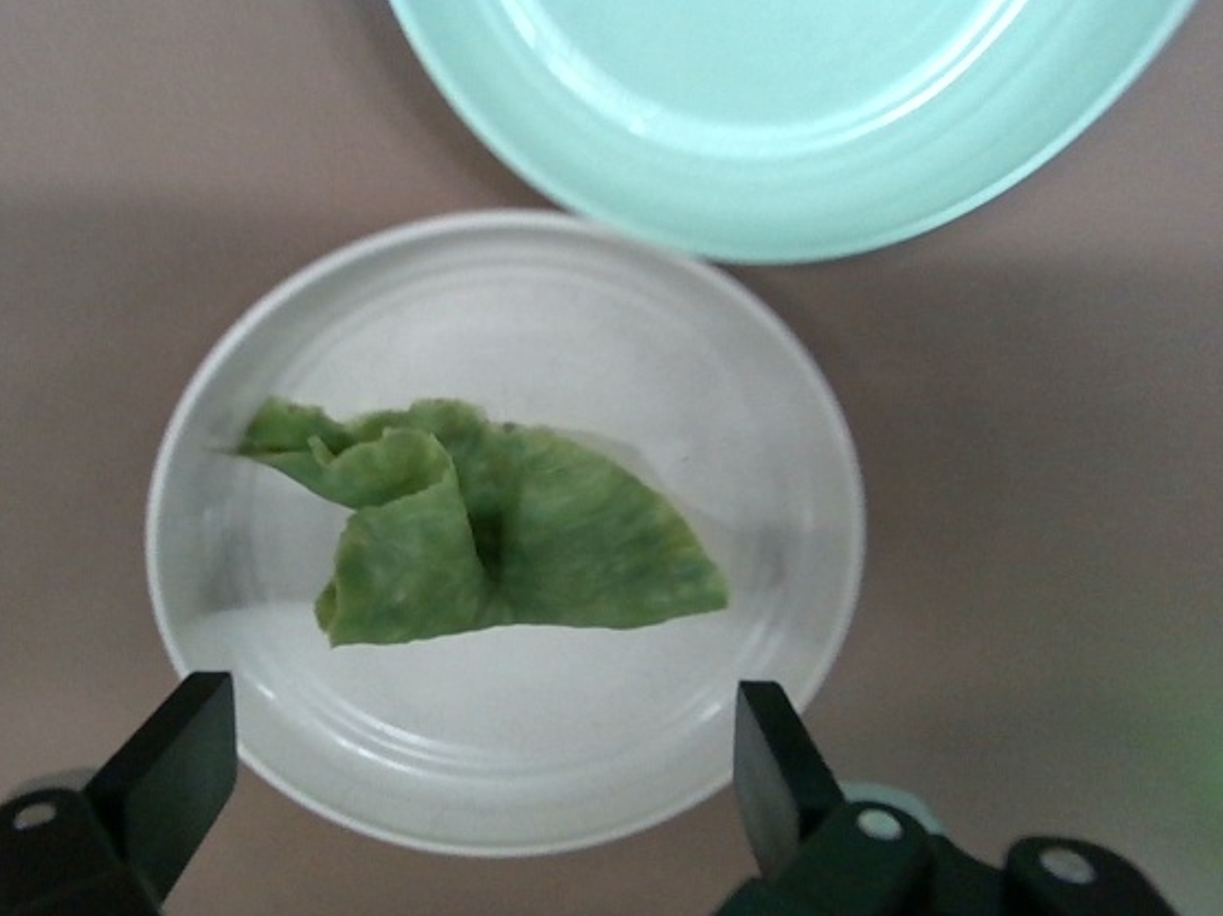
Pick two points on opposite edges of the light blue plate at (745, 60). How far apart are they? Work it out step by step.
Physical span ~ 16.3 cm
Edge pixels: (422, 61), (1149, 61)
Apparent span = 1149 - 422 = 727 px
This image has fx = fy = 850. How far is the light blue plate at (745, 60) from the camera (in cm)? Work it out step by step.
Depth = focal length * physical span / apparent span = 850 * 16.3 / 727 = 19.1 cm
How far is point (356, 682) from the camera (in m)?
0.27
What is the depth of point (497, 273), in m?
0.22
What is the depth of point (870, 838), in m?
0.10
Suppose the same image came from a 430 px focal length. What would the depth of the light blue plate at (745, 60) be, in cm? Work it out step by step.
Depth = focal length * physical span / apparent span = 430 * 16.3 / 727 = 9.6 cm
